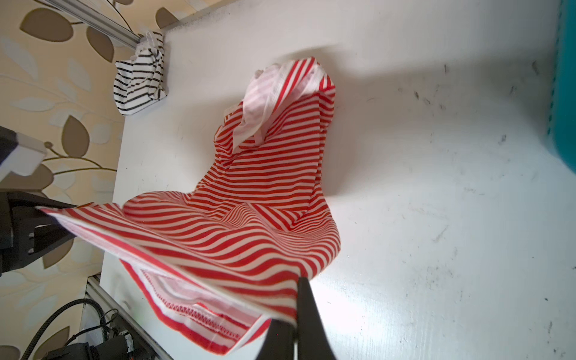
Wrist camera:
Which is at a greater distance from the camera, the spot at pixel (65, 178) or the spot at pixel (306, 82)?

spot at pixel (65, 178)

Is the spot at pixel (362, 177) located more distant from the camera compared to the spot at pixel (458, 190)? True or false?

True

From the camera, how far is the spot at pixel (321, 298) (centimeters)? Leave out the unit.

27.2

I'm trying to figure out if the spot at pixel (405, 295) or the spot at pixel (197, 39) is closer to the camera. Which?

spot at pixel (405, 295)

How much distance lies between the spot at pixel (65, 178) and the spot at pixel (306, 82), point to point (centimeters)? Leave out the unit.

76.1

